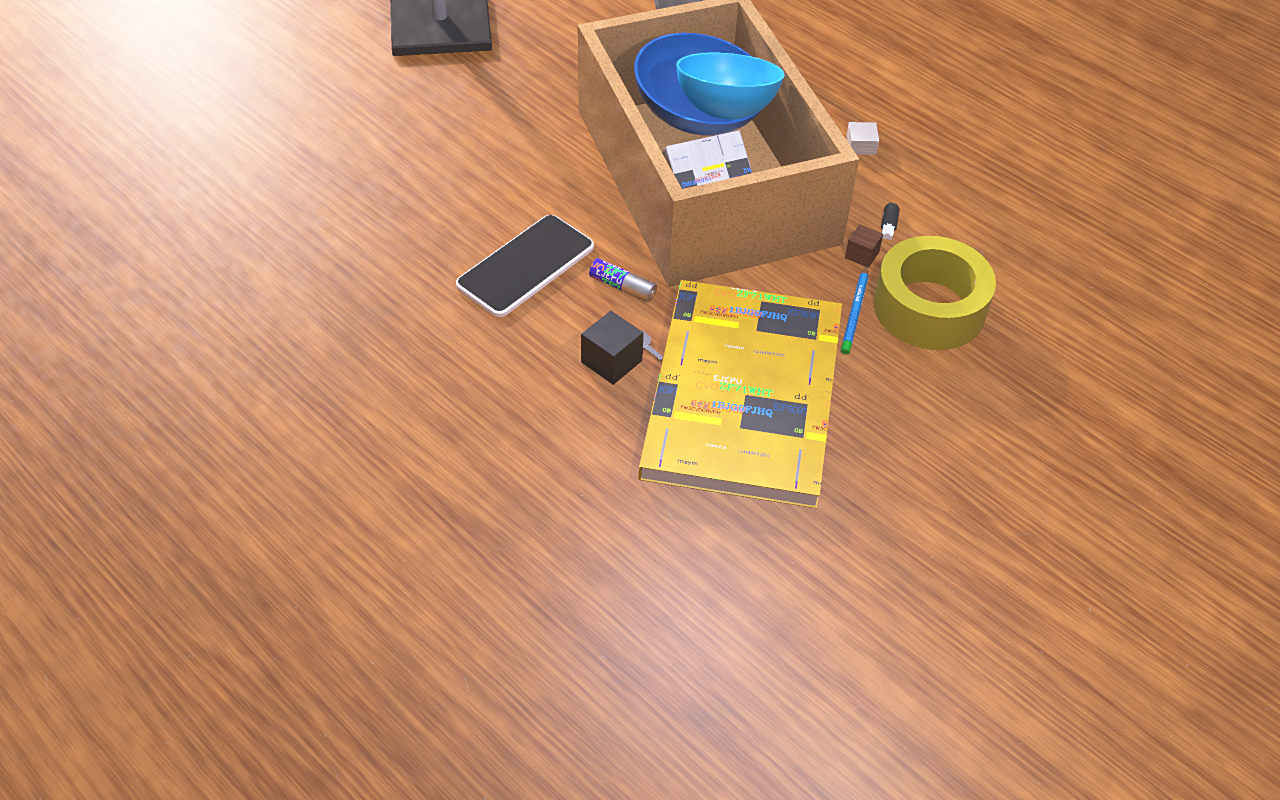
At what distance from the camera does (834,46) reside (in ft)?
5.563

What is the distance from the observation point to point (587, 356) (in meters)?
1.342

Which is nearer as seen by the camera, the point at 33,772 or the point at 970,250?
the point at 33,772

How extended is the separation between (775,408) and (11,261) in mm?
807

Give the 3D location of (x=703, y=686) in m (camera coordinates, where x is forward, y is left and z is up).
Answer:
(1.138, -0.053, -0.238)

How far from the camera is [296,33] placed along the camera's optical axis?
5.526 feet

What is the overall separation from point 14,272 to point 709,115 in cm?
74.0

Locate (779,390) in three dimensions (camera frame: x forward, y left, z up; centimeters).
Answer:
(131.5, -13.4, 0.9)

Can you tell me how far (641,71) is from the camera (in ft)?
4.913

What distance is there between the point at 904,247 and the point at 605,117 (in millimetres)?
356

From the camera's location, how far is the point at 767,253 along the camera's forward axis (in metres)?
1.441

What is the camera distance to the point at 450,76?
64.52 inches

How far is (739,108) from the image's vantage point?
4.654ft

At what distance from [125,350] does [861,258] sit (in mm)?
754

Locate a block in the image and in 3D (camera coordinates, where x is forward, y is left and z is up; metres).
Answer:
[863,245], at (1.434, -0.234, 0.162)

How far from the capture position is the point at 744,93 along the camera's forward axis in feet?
4.602

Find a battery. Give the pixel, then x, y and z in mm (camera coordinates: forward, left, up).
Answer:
(623, 280), at (1406, 17, 123)

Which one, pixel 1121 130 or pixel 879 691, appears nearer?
pixel 879 691
